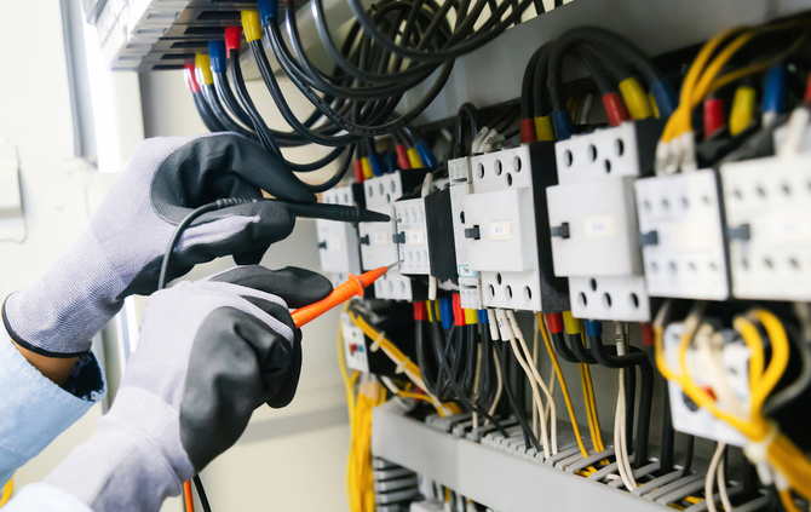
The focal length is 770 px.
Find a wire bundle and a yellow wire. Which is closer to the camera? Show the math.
Wire bundle: pixel (605, 79), depth ~ 46.1 cm
Yellow wire: pixel (563, 386), depth ~ 56.9 cm
Comparison: 46.1 < 56.9
Closer to the camera: wire bundle
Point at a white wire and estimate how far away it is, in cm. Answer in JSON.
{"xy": [529, 375], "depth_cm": 56.1}
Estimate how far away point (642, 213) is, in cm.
40.8
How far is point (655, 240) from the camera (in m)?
0.40
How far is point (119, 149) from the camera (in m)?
0.69
